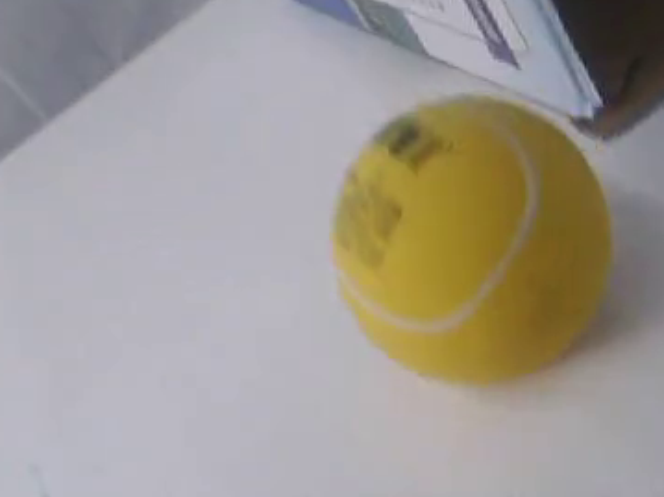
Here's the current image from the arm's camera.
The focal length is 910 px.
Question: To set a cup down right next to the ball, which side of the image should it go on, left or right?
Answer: right

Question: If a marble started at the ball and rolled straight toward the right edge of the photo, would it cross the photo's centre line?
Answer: no

